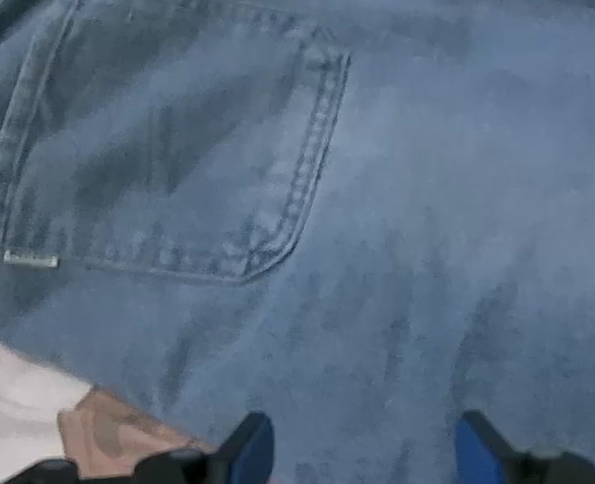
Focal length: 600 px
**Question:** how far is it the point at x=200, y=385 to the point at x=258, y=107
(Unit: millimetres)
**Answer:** Straight line: 127 mm.

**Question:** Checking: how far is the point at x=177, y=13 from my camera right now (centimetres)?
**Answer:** 27.0 cm from the camera.

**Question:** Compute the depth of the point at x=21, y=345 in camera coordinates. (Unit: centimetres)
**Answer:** Roughly 26.6 cm from the viewpoint.

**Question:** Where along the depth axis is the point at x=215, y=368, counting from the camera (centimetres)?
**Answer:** 24.2 cm.

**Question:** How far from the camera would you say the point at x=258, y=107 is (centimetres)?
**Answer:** Maybe 27.3 cm.

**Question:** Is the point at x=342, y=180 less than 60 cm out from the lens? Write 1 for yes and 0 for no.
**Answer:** 1

